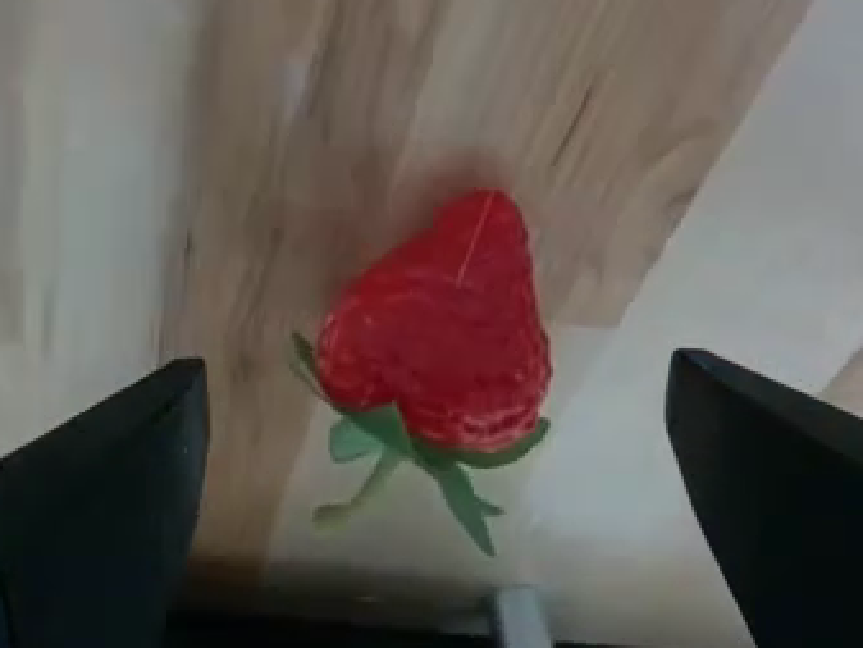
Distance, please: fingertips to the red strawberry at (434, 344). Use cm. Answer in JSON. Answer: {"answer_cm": 0.9}
